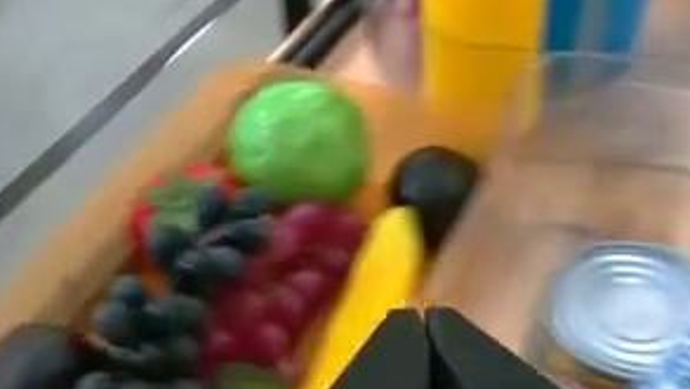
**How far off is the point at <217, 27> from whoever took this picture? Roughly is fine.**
93 in

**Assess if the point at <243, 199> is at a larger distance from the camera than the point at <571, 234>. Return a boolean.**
false

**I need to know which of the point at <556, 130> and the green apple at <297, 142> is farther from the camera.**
the point at <556, 130>

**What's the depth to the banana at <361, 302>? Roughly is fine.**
14 in

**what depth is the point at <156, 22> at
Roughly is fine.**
95 in

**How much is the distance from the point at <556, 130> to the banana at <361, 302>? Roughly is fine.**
8 in

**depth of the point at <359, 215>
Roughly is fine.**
16 in

